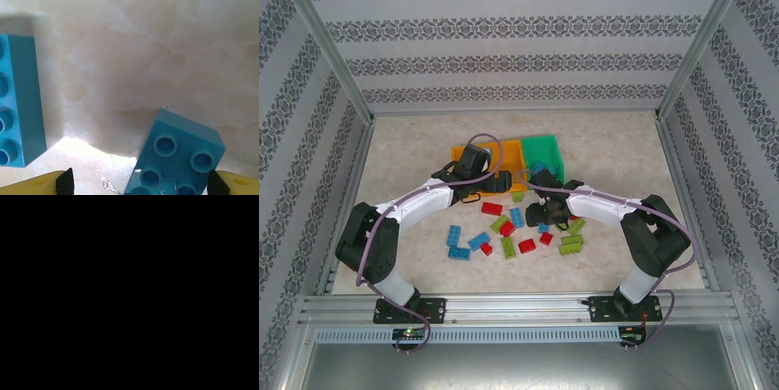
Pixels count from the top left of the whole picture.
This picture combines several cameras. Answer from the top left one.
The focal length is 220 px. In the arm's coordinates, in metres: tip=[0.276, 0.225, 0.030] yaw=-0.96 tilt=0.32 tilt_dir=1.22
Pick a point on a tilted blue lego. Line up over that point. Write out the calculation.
Tilted blue lego: at (175, 177)
Going straight down, the gripper lands at: (141, 178)
Error right in the picture ≈ 0.015 m
Error up in the picture ≈ 0.000 m
Picture right, in the arm's axes = (cos(yaw), sin(yaw)) = (cos(-0.96), sin(-0.96)) = (0.574, -0.819)
Picture up, in the arm's axes = (-sin(yaw), cos(yaw)) = (0.819, 0.574)
Move = error right · picture right + error up · picture up = 0.015 · (0.574, -0.819) + 0.000 · (0.819, 0.574) = (0.009, -0.012) m
Goal = tip + move = (0.276, 0.225) + (0.009, -0.012) = (0.285, 0.213) m
Distance to move = √(0.009² + (-0.012)²) = 0.015 m
Lined up before moving (within 0.02 m)? 0.015 < 0.02, so yes
